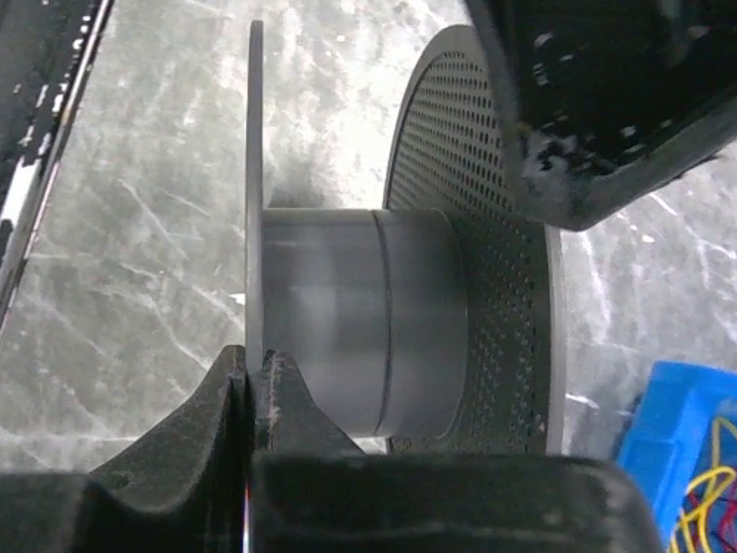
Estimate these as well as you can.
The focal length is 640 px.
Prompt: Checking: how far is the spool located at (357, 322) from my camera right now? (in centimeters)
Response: Around 18.0cm.

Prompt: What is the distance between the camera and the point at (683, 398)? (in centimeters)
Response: Around 33.3cm.

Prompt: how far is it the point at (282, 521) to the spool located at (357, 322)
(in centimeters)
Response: Around 14.8cm.

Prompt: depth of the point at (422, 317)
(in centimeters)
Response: Around 18.1cm.

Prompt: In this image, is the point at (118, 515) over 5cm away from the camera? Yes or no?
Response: No.

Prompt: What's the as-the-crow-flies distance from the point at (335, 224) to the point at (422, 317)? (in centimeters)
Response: Around 3.9cm.

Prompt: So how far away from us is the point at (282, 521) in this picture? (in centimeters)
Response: Around 3.2cm.

